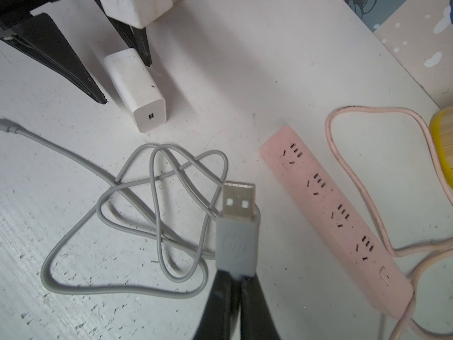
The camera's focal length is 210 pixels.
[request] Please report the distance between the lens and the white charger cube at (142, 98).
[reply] Somewhere near 18.8 centimetres.
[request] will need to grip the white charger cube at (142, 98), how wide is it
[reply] About 3.3 centimetres across.
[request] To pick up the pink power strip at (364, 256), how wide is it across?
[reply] roughly 4.9 centimetres
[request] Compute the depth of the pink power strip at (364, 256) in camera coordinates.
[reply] It's about 23.1 centimetres away.
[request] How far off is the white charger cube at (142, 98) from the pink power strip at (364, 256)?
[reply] Roughly 27.6 centimetres in a straight line.
